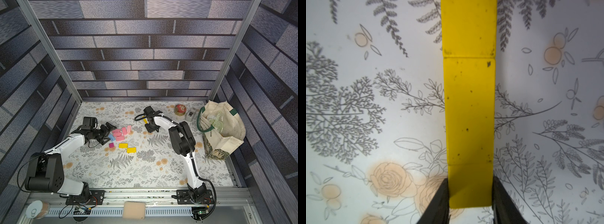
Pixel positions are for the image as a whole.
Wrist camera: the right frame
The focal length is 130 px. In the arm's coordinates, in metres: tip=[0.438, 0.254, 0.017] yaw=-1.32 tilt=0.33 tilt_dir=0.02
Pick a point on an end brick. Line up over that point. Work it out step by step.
End brick: pixel (469, 110)
Where the gripper would land: (469, 184)
Offset right in the image ~ -0.002 m
Offset up in the image ~ 0.054 m
Image right, in the arm's axes = (cos(yaw), sin(yaw)) = (cos(-1.32), sin(-1.32)) = (0.248, -0.969)
Image up, in the arm's axes = (-sin(yaw), cos(yaw)) = (0.969, 0.248)
Move = offset right * image right + offset up * image up = -0.002 * (0.248, -0.969) + 0.054 * (0.969, 0.248) = (0.052, 0.015) m
Target = tip + move = (0.438, 0.254) + (0.052, 0.015) = (0.490, 0.269) m
Distance to move = sqrt(0.052**2 + 0.015**2) = 0.054 m
Already lined up (within 0.02 m)? 0.054 >= 0.02, so no
